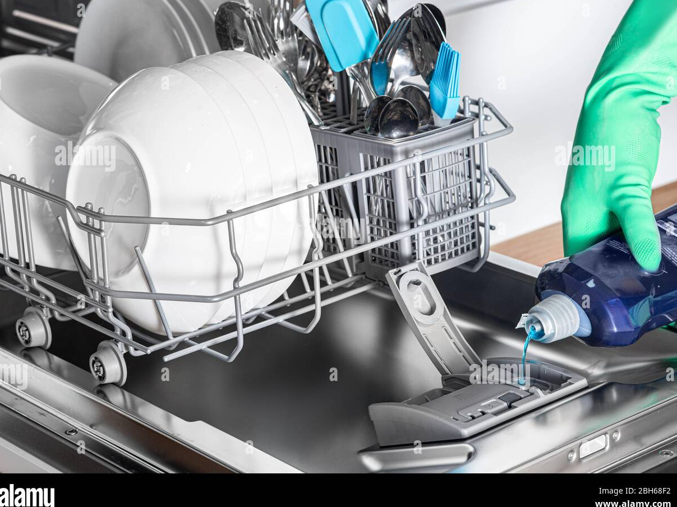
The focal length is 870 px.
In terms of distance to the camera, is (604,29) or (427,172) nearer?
(427,172)

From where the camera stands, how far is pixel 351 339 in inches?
33.8

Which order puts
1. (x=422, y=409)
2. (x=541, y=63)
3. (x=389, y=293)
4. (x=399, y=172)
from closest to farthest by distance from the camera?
(x=422, y=409), (x=399, y=172), (x=389, y=293), (x=541, y=63)

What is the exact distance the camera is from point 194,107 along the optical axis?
655 millimetres

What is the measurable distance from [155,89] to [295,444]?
30 cm

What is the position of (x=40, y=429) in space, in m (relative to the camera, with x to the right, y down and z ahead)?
(-0.22, 0.13, 0.64)

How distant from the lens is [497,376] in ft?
2.26

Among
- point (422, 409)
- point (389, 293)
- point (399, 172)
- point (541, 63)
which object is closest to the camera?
point (422, 409)

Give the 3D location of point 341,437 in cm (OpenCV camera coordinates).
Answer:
(0, 15, 70)

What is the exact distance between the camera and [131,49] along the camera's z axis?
0.98 metres

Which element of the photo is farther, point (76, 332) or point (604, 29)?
point (604, 29)

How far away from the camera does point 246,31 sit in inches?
32.8

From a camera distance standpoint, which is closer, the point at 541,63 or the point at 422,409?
the point at 422,409

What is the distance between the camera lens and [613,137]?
783 millimetres

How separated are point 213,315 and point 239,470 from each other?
0.18m

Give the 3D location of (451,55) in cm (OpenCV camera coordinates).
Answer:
(9, -16, 72)

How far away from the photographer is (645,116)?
794 mm

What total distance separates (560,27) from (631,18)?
0.71m

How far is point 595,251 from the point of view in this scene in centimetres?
71

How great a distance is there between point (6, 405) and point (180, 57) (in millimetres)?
442

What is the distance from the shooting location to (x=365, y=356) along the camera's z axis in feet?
2.71

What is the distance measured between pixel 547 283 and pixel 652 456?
155mm

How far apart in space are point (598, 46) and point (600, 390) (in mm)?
1087
